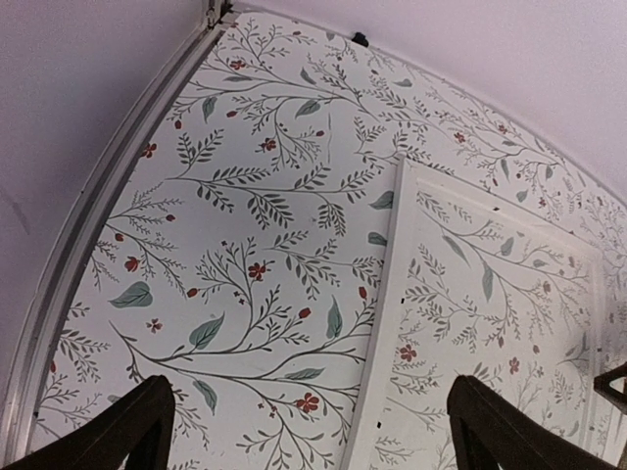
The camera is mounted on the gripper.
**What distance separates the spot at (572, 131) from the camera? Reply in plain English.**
The z-distance from the camera to the spot at (572, 131) is 0.388 m.

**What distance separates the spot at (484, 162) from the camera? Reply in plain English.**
The z-distance from the camera to the spot at (484, 162) is 0.348 m.

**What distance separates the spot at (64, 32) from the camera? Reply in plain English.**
The z-distance from the camera to the spot at (64, 32) is 0.169 m.

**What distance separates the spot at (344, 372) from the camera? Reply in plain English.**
The z-distance from the camera to the spot at (344, 372) is 0.236 m.

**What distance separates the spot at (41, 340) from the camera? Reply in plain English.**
The z-distance from the camera to the spot at (41, 340) is 0.205 m.

